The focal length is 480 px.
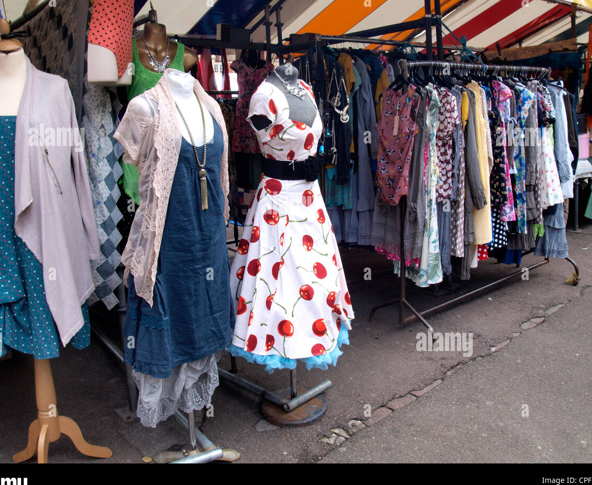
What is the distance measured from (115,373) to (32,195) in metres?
1.77

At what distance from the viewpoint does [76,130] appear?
2282mm

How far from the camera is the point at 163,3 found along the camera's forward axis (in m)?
3.93

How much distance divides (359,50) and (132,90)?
2343 millimetres

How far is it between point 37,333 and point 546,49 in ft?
20.1

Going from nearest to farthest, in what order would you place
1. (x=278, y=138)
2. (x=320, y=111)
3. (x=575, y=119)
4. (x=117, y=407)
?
(x=278, y=138) → (x=117, y=407) → (x=320, y=111) → (x=575, y=119)

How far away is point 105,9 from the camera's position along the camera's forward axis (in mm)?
2284

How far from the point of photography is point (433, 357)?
3578 millimetres

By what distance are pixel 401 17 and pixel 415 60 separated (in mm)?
1785

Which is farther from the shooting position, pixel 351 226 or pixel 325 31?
pixel 325 31

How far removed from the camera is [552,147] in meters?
4.38

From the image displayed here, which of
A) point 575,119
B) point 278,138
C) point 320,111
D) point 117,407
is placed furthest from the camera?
point 575,119

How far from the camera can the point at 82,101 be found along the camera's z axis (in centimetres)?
266

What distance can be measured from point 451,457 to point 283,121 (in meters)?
1.93

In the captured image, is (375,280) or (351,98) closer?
(351,98)

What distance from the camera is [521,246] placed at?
14.3 feet

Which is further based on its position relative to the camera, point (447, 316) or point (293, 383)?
point (447, 316)

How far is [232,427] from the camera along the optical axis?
278 centimetres

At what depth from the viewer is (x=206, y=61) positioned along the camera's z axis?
4.93 metres

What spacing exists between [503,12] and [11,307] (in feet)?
21.7

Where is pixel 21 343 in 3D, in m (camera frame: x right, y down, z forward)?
(-1.27, 0.47, 2.23)

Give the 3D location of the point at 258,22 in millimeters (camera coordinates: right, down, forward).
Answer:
(-355, -2060, 4474)

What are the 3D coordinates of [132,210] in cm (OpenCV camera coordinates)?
(-102, -20, 298)
